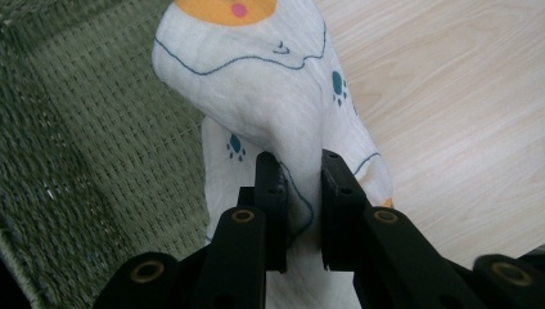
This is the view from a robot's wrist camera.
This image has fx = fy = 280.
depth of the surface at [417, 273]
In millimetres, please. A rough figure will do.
52
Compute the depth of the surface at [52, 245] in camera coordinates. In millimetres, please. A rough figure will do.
231
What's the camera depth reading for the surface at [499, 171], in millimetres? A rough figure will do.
307
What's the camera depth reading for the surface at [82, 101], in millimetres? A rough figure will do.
309
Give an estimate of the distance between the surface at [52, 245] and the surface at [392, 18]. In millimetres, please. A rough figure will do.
392
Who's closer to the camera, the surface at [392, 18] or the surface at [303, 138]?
surface at [303, 138]
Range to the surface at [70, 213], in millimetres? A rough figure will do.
261
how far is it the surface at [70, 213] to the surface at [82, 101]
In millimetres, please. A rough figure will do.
126
